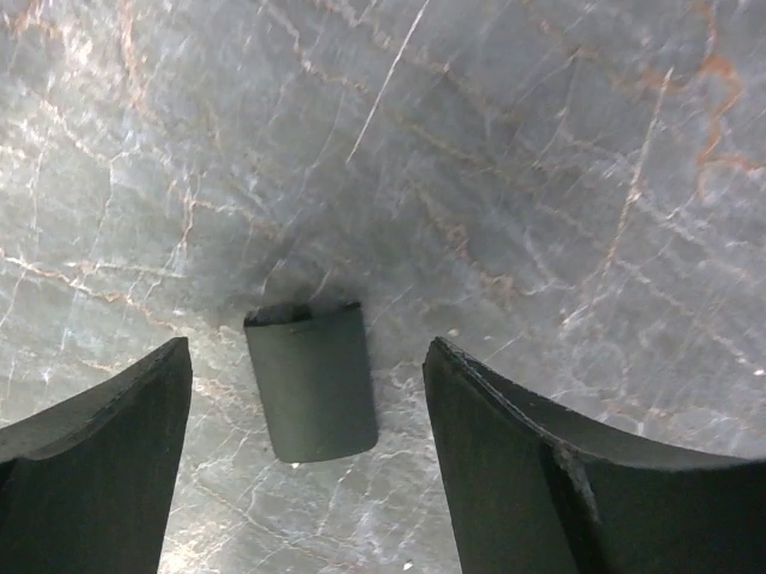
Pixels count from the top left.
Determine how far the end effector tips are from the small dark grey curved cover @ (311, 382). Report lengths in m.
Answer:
About 0.028 meters.
